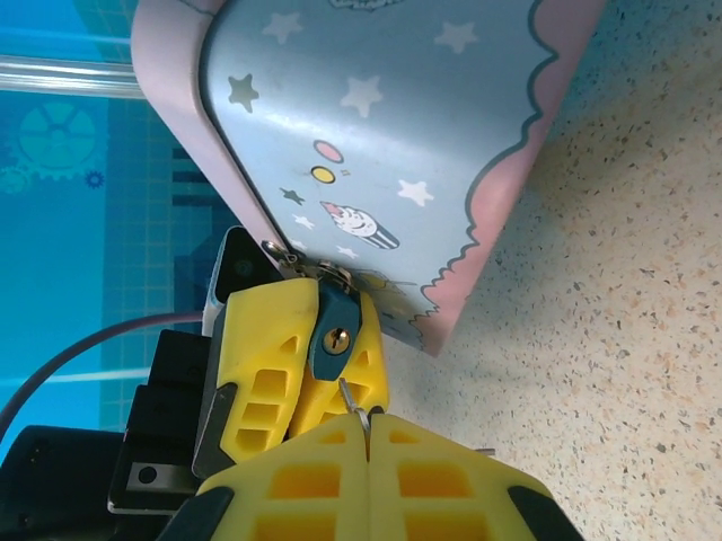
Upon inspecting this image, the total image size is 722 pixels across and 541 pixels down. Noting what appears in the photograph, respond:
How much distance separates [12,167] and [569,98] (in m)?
0.835

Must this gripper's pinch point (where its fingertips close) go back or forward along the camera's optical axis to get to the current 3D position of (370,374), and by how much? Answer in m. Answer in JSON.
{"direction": "forward", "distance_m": 0.047}

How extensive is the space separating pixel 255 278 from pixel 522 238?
0.149 meters

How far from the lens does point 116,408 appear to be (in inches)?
27.13

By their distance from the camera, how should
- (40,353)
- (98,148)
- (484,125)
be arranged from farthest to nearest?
(98,148) → (40,353) → (484,125)

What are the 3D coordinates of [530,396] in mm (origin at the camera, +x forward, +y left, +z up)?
(245, -94, -67)

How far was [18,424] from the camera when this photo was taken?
2.153ft

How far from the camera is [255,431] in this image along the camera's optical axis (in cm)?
14.2

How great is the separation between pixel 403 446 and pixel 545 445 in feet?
0.627

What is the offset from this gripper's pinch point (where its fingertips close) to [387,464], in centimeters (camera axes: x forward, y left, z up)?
(-2.3, -0.3, 0.4)

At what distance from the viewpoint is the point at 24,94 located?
2.385 feet

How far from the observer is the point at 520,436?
0.255m

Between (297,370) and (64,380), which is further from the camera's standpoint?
(64,380)

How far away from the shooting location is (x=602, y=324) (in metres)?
0.192

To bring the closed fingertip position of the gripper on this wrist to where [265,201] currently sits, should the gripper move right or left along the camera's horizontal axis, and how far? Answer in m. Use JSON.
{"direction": "left", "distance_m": 0.026}

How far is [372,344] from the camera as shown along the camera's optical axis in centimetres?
13.7

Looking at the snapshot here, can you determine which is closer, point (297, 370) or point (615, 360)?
point (297, 370)

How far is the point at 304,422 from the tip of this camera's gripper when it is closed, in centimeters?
5.5

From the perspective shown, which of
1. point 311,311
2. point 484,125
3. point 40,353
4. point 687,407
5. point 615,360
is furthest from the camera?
point 40,353

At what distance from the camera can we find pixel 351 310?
0.128 m

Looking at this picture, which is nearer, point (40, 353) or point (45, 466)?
point (45, 466)

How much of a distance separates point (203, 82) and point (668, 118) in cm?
16.2

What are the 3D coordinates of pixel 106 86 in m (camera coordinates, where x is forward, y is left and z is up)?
(0.737, 0.432, 0.319)

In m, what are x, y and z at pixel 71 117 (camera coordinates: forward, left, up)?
(0.739, 0.492, 0.266)

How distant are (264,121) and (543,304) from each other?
7.68 inches

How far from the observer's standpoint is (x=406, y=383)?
0.464m

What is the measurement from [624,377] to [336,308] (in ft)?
0.431
